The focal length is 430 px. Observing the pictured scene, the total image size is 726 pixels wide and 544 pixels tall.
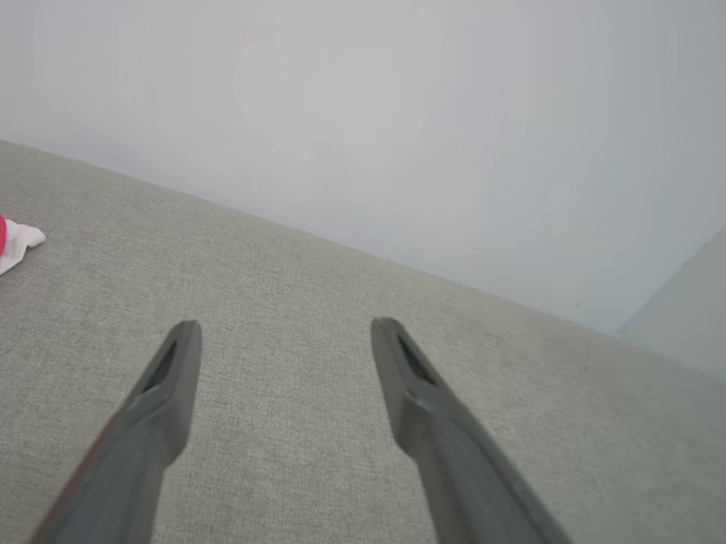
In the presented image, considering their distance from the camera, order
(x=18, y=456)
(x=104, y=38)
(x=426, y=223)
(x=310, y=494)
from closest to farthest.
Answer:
(x=18, y=456), (x=310, y=494), (x=104, y=38), (x=426, y=223)

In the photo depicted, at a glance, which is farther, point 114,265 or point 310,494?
point 114,265

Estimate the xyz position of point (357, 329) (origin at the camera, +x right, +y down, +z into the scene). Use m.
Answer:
(-0.005, 0.044, 0.334)

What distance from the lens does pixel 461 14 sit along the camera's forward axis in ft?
1.547

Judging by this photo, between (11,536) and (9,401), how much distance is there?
63mm

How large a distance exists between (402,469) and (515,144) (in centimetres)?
45.0

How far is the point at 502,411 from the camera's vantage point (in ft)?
1.084

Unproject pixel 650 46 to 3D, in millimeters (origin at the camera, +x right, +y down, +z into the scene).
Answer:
(325, -258, 531)

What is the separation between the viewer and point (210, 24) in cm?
42.7

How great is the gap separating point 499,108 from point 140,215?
42.6cm

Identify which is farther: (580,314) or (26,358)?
(580,314)

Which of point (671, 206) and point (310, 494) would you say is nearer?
point (310, 494)

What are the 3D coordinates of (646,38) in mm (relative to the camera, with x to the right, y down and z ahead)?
(318, -264, 525)

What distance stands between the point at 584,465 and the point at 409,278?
0.210 m

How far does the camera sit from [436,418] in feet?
0.261

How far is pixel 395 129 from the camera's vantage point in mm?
528

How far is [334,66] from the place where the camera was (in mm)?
475

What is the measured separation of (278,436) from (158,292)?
0.419 ft

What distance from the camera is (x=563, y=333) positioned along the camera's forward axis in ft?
1.622

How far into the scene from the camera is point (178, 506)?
0.597ft

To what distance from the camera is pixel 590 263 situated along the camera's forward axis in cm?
69.8

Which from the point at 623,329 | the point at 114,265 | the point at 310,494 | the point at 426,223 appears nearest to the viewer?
the point at 310,494

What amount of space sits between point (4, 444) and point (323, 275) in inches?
10.23
